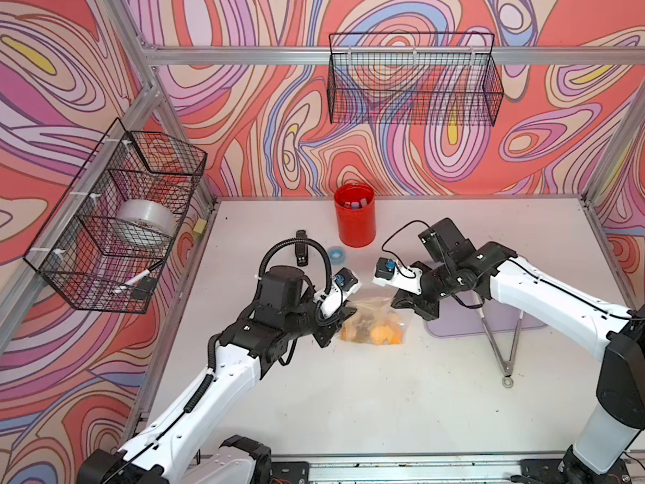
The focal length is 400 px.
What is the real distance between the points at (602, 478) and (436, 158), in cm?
84.0
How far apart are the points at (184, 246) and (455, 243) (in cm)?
81.8
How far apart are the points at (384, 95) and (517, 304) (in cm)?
67.2
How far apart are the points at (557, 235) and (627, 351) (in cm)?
73.9
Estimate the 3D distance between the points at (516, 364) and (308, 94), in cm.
82.0
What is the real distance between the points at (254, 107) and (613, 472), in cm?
112.7
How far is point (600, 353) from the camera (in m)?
0.48
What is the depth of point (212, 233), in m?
1.15
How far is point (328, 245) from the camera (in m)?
1.11
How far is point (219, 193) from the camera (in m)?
1.25
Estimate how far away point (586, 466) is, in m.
0.64
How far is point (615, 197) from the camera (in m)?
1.15
